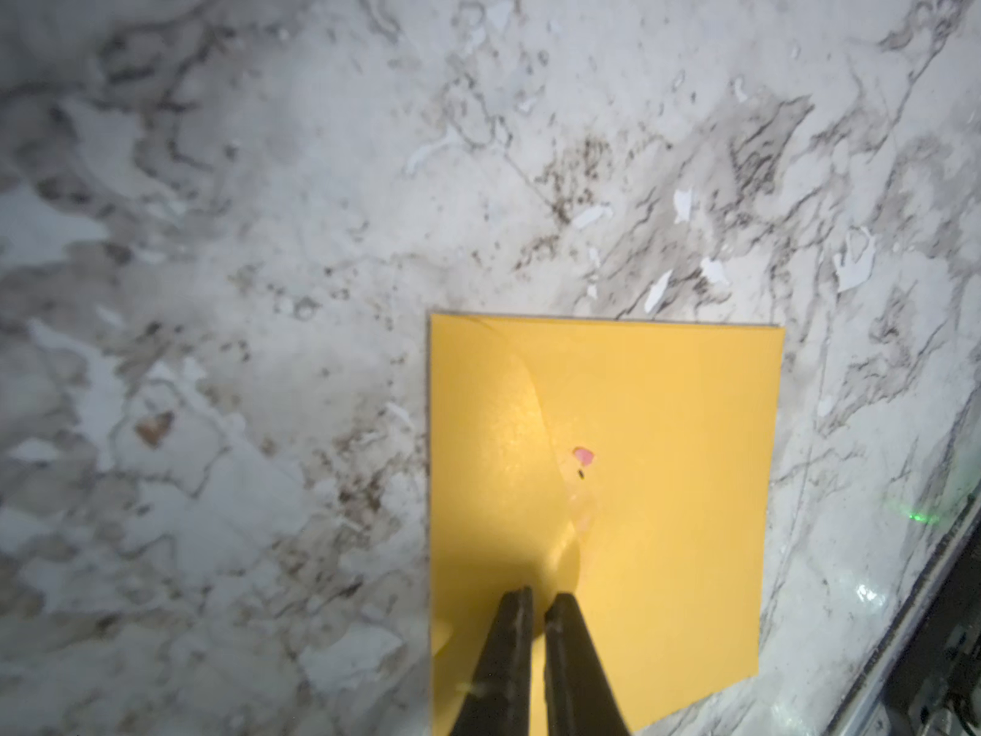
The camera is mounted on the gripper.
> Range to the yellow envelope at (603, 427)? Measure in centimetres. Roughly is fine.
9cm
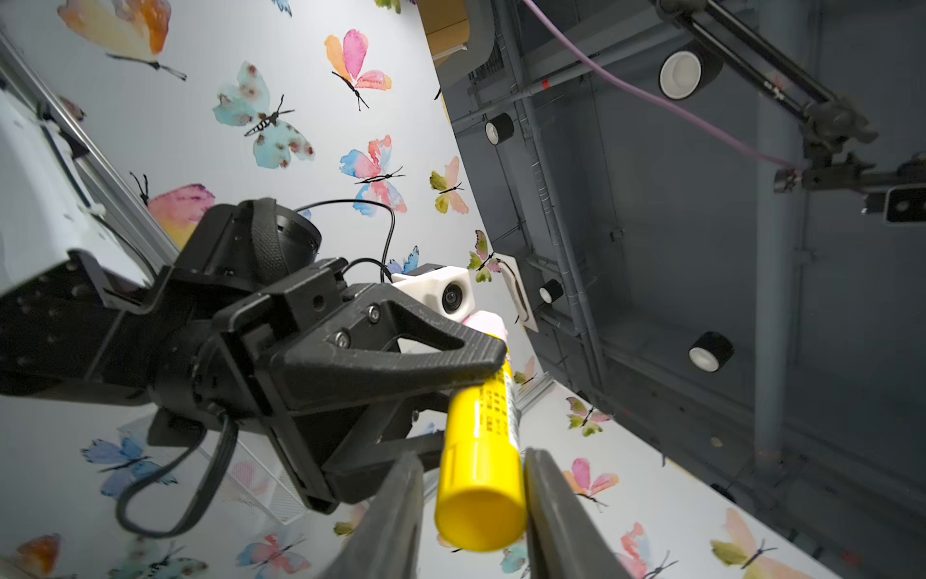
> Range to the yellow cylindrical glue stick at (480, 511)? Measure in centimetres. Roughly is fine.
8cm
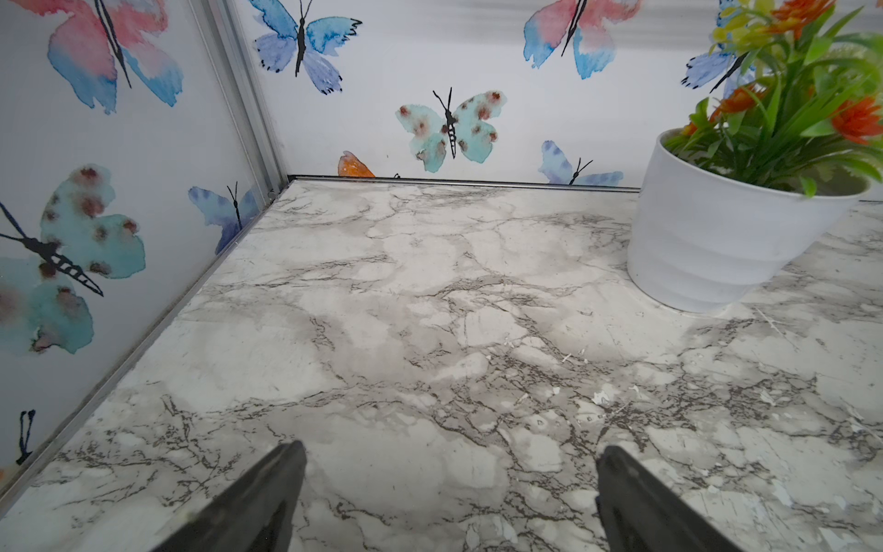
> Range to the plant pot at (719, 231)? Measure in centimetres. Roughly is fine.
22cm
